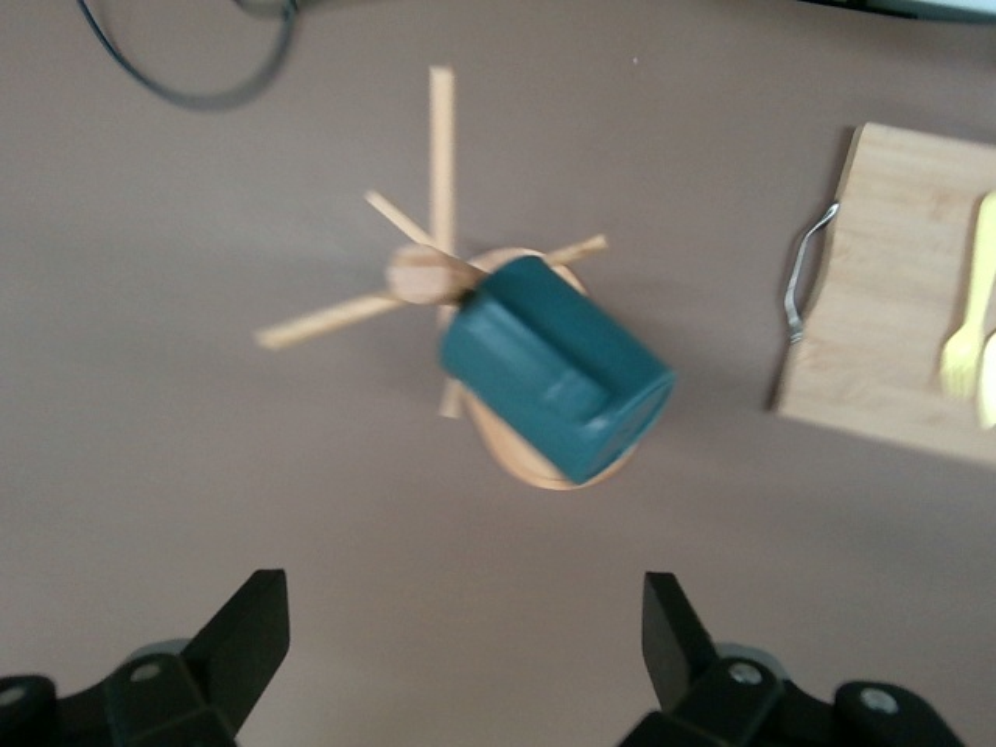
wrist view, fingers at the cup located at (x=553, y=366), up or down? Up from the camera's view.
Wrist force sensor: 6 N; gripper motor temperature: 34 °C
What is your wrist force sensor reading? My wrist force sensor reads 6 N.
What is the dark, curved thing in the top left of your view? A cable
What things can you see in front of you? I can see a teal mug on a wooden peg stand, a wooden board with a metal handle, yellow utensils, a dark cable, and part of a dark-edged object at the top right.
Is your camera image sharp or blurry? Blurry
